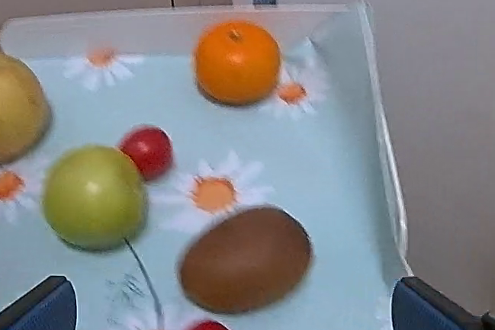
Query: Which way, right or left, should the robot turn its wrist to bring the round green apple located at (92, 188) to the middle of the picture?
(A) right
(B) left
Result: (B) left
Query: If the arm adds an item to the left end of the row formed by the orange located at (236, 61) and the round green apple, which one does it go next to, the orange located at (236, 61) or the round green apple?
(A) the round green apple
(B) the orange
Result: (A) the round green apple
